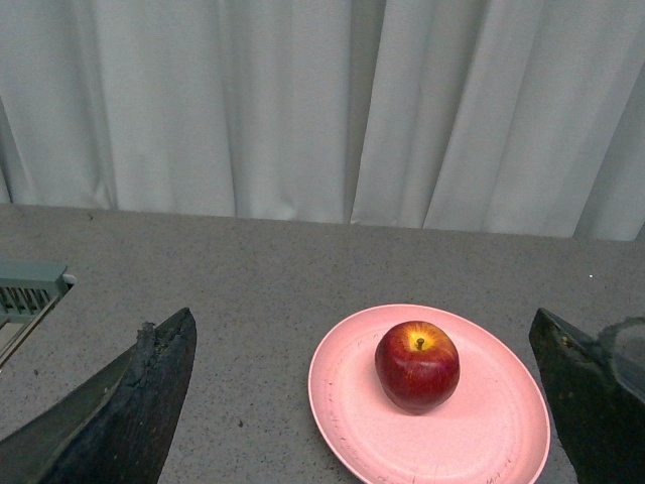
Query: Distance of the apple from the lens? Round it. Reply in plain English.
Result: Estimated at 36 cm.
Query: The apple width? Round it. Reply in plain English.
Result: That'd be about 8 cm.
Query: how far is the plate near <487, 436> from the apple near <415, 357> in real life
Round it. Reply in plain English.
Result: My estimate is 11 cm.
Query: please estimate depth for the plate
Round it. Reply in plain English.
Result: It's about 37 cm away.
